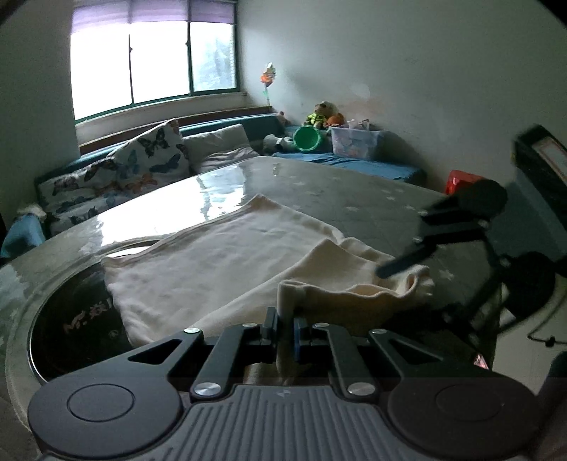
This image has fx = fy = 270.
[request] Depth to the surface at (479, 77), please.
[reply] 121.0cm
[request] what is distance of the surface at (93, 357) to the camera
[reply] 18.9cm
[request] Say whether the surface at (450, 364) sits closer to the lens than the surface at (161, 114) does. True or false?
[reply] true
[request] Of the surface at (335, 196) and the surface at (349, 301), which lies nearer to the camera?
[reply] the surface at (349, 301)
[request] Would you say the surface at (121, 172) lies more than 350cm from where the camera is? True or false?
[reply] false
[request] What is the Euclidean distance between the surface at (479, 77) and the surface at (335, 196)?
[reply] 188.7cm
